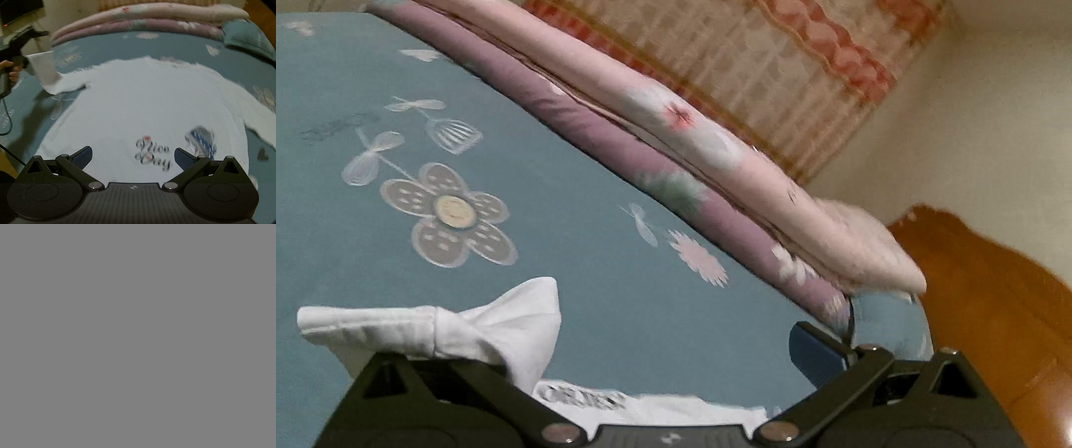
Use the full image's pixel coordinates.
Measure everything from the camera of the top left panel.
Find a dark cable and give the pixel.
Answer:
(8, 117)

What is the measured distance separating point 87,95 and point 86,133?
13.5cm

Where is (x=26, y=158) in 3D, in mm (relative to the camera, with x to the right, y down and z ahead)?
(-289, 107, 244)

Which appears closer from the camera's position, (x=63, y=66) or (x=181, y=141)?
(x=181, y=141)

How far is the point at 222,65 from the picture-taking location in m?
0.385

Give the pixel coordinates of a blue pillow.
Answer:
(250,37)

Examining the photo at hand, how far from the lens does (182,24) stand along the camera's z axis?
62.8 cm

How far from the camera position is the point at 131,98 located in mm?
320

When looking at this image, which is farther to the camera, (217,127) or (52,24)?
(52,24)

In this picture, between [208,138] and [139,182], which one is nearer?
[139,182]

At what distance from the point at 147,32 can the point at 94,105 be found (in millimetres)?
700

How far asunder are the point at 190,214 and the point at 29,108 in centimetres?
55.2

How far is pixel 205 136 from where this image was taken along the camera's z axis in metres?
0.225

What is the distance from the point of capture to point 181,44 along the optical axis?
53.1 centimetres

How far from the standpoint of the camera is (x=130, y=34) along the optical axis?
2.350ft

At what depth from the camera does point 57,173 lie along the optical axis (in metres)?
0.080

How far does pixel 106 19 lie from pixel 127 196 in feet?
3.660

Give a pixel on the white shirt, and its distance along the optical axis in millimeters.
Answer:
(138, 103), 305 millimeters

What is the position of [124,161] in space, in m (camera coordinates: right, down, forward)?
(-0.015, 0.076, 0.221)

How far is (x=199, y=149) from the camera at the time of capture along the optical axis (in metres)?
0.212
